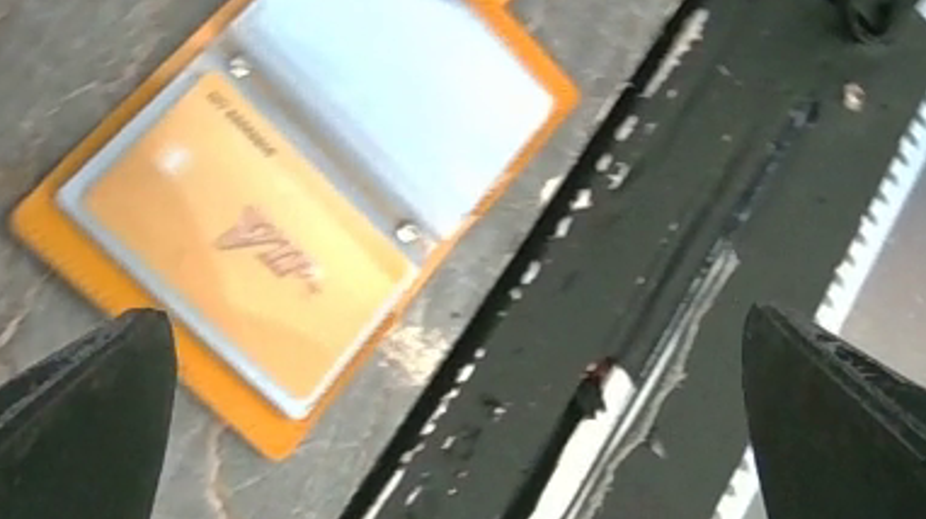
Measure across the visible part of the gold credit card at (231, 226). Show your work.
Real size ≈ 8.8 cm
Opposite edges: (140, 138), (358, 349)
Size in the image = √((358 - 140)² + (349 - 138)²) = 303 px
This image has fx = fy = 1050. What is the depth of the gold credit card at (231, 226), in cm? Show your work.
Distance = focal length × real size / size in the image = 1050 × 8.8 / 303 = 30.5 cm
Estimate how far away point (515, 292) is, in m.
0.356
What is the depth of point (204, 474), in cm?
30.2
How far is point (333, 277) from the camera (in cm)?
31.4
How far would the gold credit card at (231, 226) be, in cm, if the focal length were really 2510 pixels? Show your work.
Distance = focal length × real size / size in the image = 2510 × 8.8 / 303 = 72.9 cm
